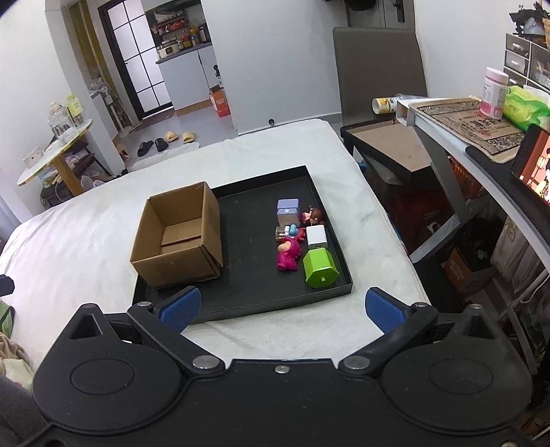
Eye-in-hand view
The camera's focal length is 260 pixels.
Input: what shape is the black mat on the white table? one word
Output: Rectangular
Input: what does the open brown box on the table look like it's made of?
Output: Brown cardboard
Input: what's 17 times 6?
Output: 17 times 6 is 102.
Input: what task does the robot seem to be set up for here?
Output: It looks set up to pick the small items off the black mat and put them in the open brown box.
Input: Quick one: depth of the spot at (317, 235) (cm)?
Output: 50.2 cm.
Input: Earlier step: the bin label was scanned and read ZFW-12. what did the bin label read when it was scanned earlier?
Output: The bin label read ZFW-12.
